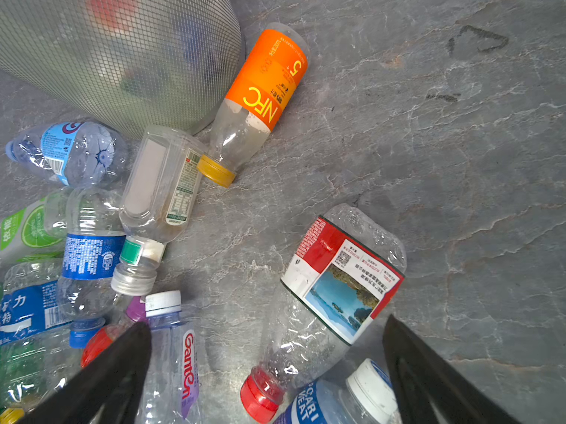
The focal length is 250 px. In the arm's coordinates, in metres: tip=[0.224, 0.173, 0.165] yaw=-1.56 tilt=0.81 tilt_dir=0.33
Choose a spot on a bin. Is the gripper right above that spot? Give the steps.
Bin: pixel (98, 53)
Going straight down, the gripper lands at: (308, 302)
Error right in the image ≈ -0.137 m
Error up in the image ≈ 0.172 m
Image right, in the arm's axes = (cos(yaw), sin(yaw)) = (cos(-1.56), sin(-1.56)) = (0.011, -1.000)
Image up, in the arm's axes = (-sin(yaw), cos(yaw)) = (1.000, 0.011)
Move = error right · image right + error up · image up = -0.137 · (0.011, -1.000) + 0.172 · (1.000, 0.011) = (0.170, 0.139) m
New position = tip + move = (0.224, 0.173) + (0.170, 0.139) = (0.394, 0.312) m
Length of the move = √(0.170² + 0.139²) = 0.220 m
Lined up (within 0.02 m)? 0.220 ≥ 0.02, so no
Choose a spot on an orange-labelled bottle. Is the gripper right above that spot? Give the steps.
Orange-labelled bottle: pixel (265, 88)
Going straight down, the gripper lands at: (308, 302)
Error right in the image ≈ -0.030 m
Error up in the image ≈ 0.180 m
Image right, in the arm's axes = (cos(yaw), sin(yaw)) = (cos(-1.56), sin(-1.56)) = (0.011, -1.000)
Image up, in the arm's axes = (-sin(yaw), cos(yaw)) = (1.000, 0.011)
Move = error right · image right + error up · image up = -0.030 · (0.011, -1.000) + 0.180 · (1.000, 0.011) = (0.180, 0.032) m
New position = tip + move = (0.224, 0.173) + (0.180, 0.032) = (0.404, 0.205) m
Length of the move = √(0.180² + 0.032²) = 0.183 m
Lined up (within 0.02 m)? 0.183 ≥ 0.02, so no
